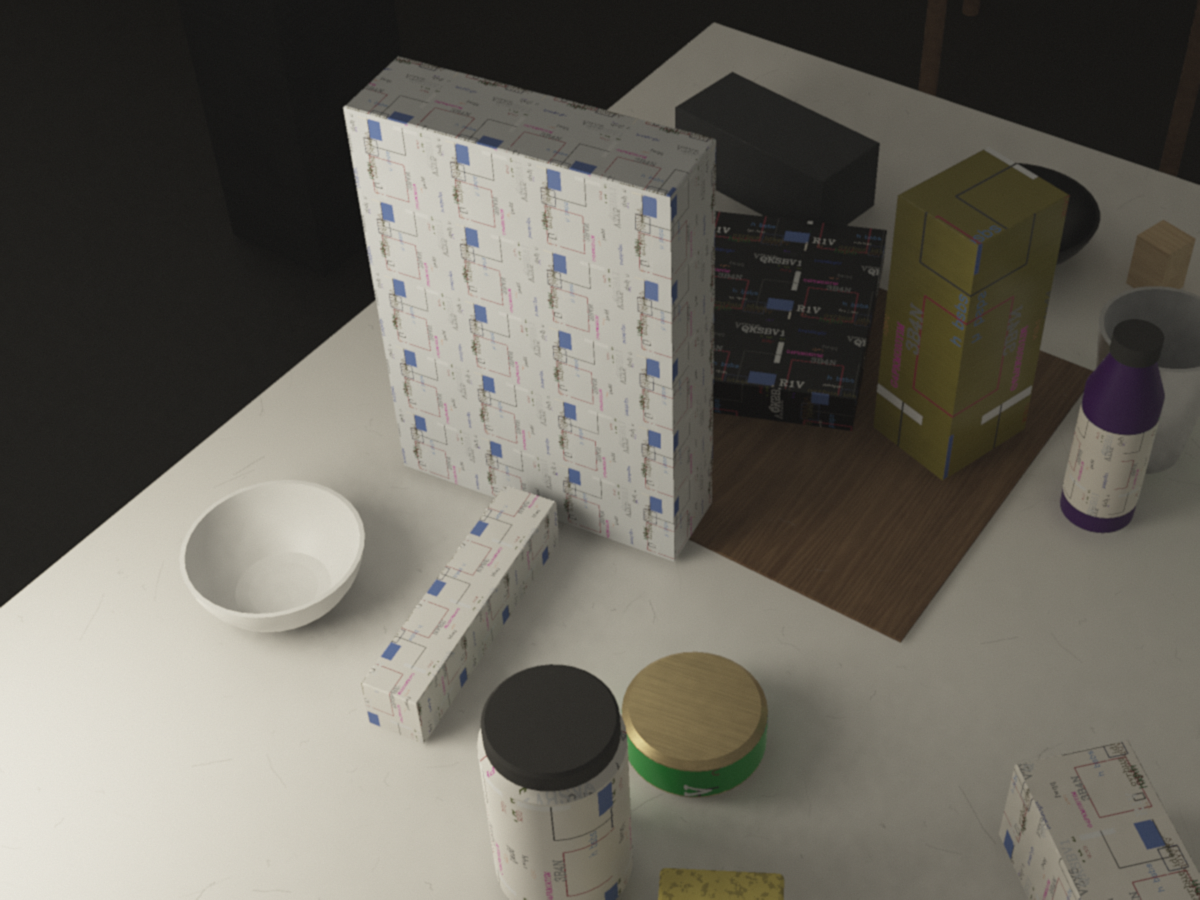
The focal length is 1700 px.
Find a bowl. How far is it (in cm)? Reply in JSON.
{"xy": [273, 554], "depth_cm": 112.4}
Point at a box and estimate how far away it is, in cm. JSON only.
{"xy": [461, 614], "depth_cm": 103.6}
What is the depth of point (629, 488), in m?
1.080
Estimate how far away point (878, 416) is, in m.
1.178
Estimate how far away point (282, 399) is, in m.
1.238
